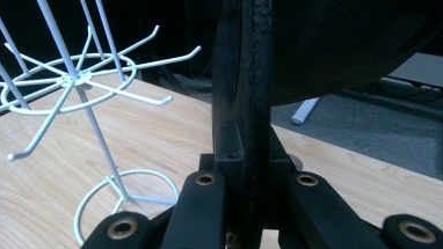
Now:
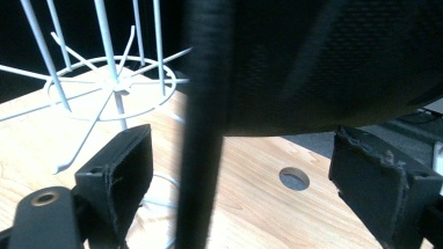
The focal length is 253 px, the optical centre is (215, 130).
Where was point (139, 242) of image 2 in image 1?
hidden
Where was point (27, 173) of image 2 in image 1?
[20, 181]
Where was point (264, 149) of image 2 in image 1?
hidden
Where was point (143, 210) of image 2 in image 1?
[131, 206]
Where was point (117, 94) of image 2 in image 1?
[79, 89]
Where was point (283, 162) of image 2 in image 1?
hidden
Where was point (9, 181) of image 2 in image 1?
[3, 191]
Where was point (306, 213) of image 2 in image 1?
hidden
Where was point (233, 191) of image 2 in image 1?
hidden
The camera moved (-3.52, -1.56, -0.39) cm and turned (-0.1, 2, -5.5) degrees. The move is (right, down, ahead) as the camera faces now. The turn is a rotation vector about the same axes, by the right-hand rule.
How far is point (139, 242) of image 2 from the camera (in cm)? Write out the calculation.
Match in image 1: hidden, so can't triangulate
Estimated depth ≈ 31.0 cm
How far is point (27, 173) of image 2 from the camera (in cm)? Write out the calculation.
Match in image 1: (20, 181)
Lens distortion: small
With the camera's turn undone = (20, 181) rotated by (0.1, -2, 5.5) degrees = (1, 162)
Parallax in x = 1 − 27 = -26 px
Pixels from centre = 1 − 215 = -214 px
Depth = (focal length × move right − pixels from centre × move ahead) / parallax = (253 × (-3.52) − (-214) × (-0.39)) / (-26) = (-890.56 − 83.46) / (-26) = -974.02 / (-26) = 37.5 cm
